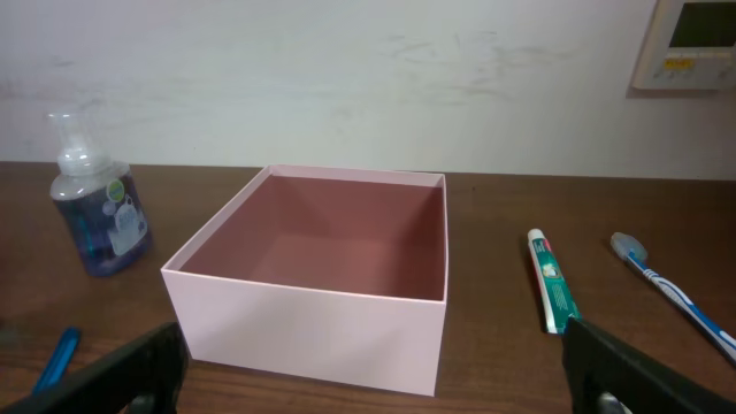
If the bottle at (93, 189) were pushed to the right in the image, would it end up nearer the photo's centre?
yes
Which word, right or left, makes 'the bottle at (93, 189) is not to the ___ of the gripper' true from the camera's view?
right
